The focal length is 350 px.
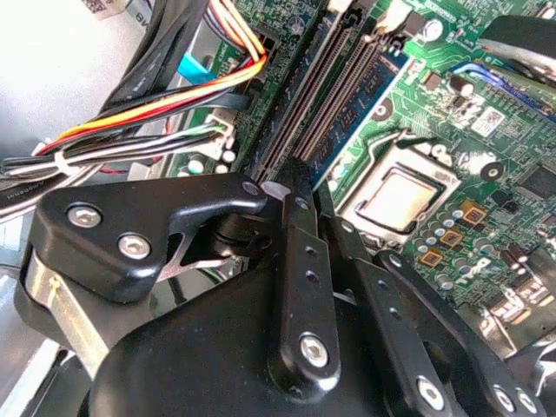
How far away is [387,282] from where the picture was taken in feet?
0.33

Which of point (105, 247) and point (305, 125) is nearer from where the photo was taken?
point (105, 247)

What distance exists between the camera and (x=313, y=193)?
0.491 ft

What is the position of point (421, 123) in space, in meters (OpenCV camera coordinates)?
(0.072, -0.041, 0.170)

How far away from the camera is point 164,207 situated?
8.9 cm

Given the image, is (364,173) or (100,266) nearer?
(100,266)

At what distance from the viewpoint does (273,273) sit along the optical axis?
0.09 m

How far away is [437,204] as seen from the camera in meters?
0.19

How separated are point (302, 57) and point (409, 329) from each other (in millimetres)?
113

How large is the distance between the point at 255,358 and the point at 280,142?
0.12 meters

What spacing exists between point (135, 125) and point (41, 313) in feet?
0.22

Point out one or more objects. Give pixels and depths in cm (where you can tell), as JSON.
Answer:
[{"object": "black slot strips", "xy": [303, 99]}, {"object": "processor socket", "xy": [404, 195], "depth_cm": 18.8}]

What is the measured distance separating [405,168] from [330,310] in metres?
0.12

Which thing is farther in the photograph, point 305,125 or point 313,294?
point 305,125

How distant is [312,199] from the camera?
13.8 centimetres

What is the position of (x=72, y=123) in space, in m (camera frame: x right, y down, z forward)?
(-0.112, -0.045, 0.187)

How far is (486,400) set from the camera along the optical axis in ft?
0.26

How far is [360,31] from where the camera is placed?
0.483ft
